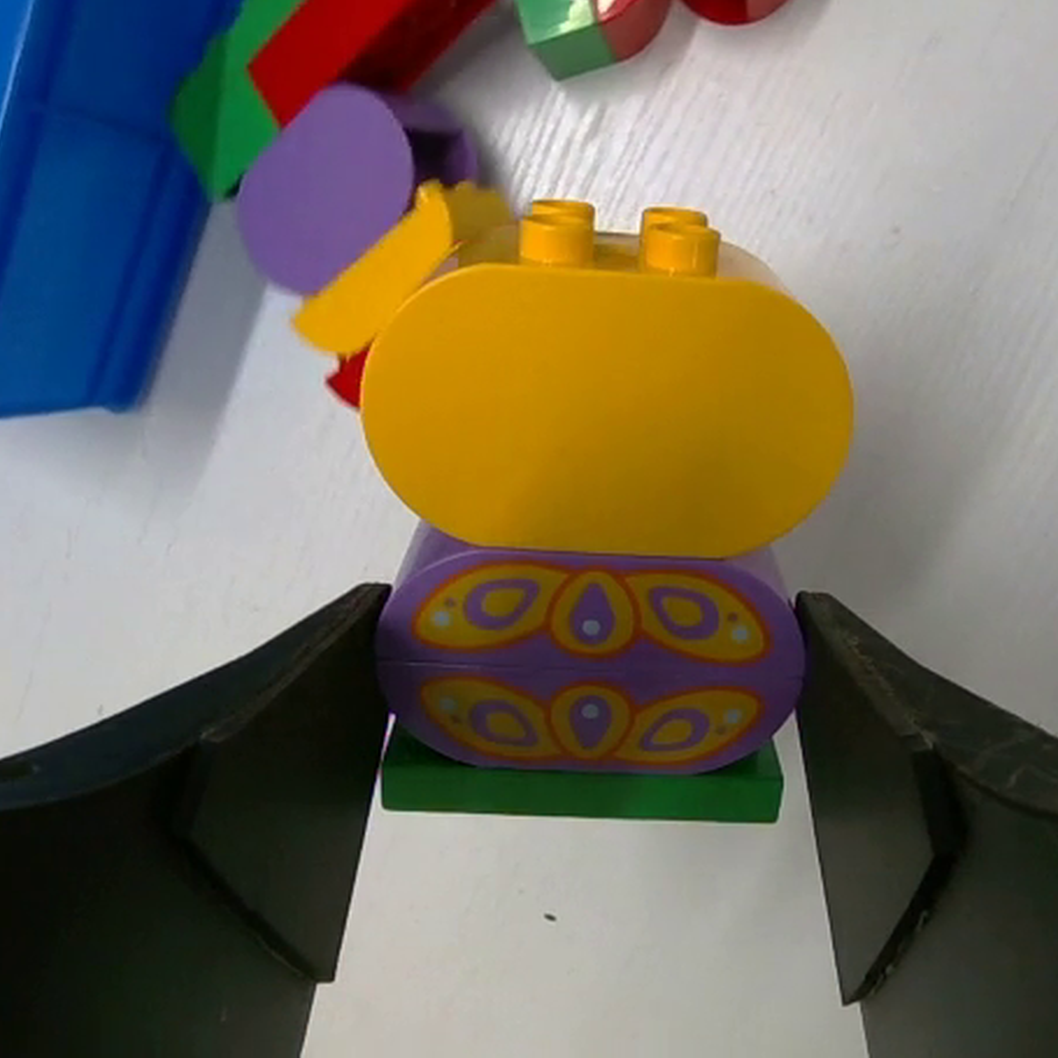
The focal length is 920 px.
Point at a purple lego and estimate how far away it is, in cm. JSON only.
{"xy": [331, 184], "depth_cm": 24.3}
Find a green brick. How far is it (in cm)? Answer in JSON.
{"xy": [424, 780], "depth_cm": 13.9}
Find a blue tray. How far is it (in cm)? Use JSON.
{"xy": [52, 203], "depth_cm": 22.6}
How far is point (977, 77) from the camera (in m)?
0.246
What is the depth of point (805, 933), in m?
0.297
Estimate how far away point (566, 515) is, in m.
0.123
